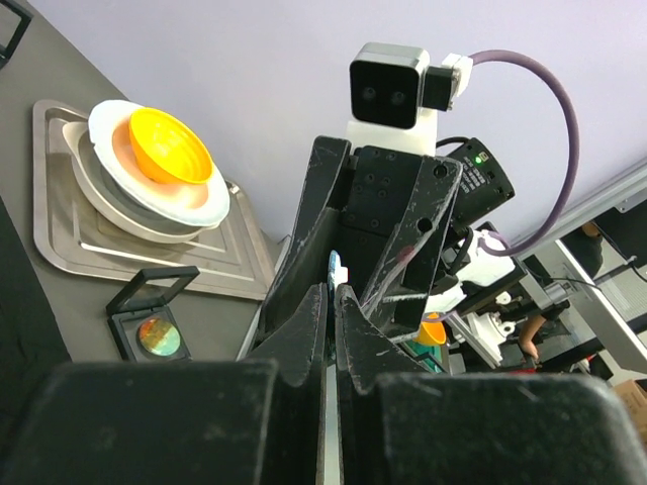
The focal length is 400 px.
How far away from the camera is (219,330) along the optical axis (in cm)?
49.9

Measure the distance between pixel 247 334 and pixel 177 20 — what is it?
19.54 inches

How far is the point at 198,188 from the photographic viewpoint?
0.56 m

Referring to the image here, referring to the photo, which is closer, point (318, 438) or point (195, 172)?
point (318, 438)

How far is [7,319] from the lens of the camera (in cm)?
30.5

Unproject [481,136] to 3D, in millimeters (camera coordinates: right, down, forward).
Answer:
(262, -182, 672)

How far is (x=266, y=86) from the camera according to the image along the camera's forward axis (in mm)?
653

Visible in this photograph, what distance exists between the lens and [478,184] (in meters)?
0.28

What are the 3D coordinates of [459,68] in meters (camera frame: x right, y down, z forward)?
(0.072, -0.097, 0.217)

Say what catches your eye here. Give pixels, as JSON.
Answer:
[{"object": "brooch", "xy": [333, 265]}]

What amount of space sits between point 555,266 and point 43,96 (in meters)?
0.97

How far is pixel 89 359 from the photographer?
35.3 centimetres

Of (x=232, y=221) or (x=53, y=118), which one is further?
(x=232, y=221)

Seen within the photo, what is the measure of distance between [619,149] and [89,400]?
0.83 m

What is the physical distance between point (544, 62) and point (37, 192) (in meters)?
0.71

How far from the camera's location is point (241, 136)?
2.287 feet

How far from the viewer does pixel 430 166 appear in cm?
21.5

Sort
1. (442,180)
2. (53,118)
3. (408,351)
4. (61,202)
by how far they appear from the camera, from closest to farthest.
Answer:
(442,180) → (61,202) → (53,118) → (408,351)
